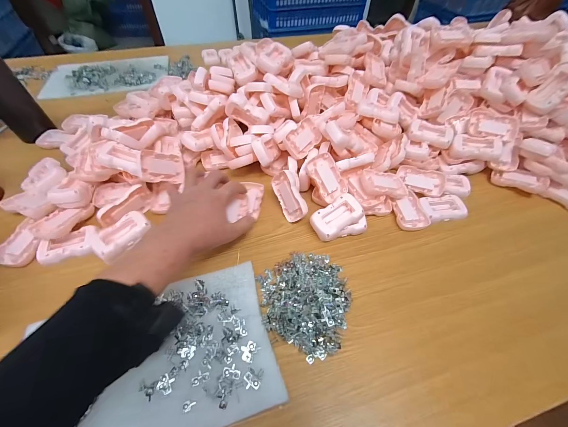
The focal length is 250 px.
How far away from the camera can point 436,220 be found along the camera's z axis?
1.522 feet

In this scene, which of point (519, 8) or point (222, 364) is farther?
point (519, 8)

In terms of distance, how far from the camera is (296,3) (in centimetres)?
205.8

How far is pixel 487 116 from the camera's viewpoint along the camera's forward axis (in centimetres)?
53.5

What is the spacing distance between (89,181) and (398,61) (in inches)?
27.72

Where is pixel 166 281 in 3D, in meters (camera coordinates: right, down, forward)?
(-0.134, 0.077, 0.285)

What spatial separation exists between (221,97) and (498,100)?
0.600m

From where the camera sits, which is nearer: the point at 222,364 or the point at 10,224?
the point at 222,364

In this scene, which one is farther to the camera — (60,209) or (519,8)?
(519,8)

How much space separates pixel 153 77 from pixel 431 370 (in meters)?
0.980

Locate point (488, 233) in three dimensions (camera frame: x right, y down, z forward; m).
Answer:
(0.366, 0.035, 0.450)

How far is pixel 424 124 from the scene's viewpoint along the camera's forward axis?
545 mm

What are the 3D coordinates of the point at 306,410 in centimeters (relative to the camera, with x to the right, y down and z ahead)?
(2.7, 23.3, 29.7)

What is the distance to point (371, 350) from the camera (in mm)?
333

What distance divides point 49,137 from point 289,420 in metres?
0.751

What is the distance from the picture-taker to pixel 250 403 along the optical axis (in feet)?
0.956

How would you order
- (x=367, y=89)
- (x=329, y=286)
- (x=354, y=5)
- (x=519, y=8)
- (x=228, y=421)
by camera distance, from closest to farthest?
(x=228, y=421)
(x=329, y=286)
(x=367, y=89)
(x=519, y=8)
(x=354, y=5)

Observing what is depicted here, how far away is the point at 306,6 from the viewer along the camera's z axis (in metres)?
2.101

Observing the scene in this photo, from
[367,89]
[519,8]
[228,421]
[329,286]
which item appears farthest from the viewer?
[519,8]

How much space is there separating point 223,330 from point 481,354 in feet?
1.266

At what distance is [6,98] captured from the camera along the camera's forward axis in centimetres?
53.1

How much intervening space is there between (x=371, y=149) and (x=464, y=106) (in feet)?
0.807

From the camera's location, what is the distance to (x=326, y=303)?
34.8 centimetres
